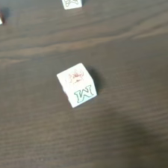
Q1. How wide is the white cube at (76, 86) where the fingers would close on it? Measure in cm. No need to be exact. Just the number.
A1. 3

Q2. Need depth of the white cube at (76, 86) from the camera. Measure in cm. No need to be exact. Just the number.
A2. 25

